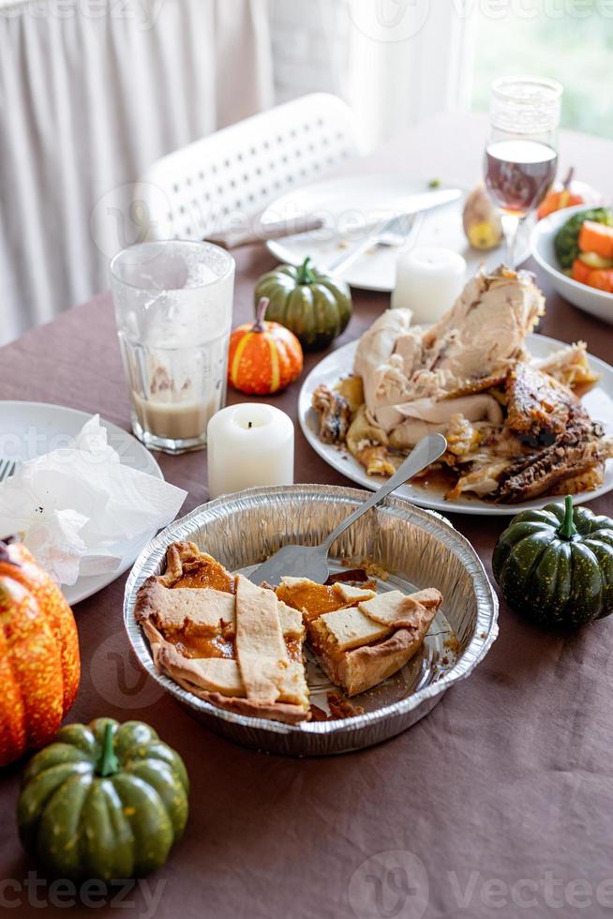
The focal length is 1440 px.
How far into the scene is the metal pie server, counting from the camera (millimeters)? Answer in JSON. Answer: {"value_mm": 934}
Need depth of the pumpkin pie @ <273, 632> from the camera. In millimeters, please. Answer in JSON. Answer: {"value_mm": 846}
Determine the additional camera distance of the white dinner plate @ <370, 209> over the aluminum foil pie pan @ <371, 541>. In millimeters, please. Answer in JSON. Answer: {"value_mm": 440}
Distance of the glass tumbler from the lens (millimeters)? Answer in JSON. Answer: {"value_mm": 1037}
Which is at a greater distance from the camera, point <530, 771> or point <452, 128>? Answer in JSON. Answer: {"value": "point <452, 128>"}
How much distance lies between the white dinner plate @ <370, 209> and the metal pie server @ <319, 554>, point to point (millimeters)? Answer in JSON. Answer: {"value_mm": 549}
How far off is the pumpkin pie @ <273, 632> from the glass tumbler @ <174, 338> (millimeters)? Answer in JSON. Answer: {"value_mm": 279}
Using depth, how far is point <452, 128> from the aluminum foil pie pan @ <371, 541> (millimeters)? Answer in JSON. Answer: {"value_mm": 812}
